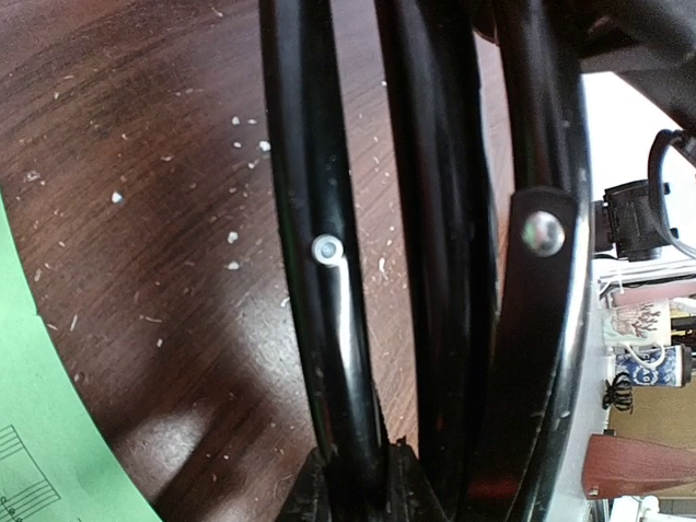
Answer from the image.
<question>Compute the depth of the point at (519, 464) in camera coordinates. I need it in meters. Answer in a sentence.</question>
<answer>The camera is separated from the point at (519, 464) by 0.06 metres.</answer>
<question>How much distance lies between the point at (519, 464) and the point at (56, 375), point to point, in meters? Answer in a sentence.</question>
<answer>The point at (519, 464) and the point at (56, 375) are 0.11 metres apart.</answer>
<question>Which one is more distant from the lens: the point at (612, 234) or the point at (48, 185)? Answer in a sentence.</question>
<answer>Out of the point at (612, 234) and the point at (48, 185), the one further from the camera is the point at (612, 234).</answer>
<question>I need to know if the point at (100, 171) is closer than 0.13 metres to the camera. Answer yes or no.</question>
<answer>yes</answer>
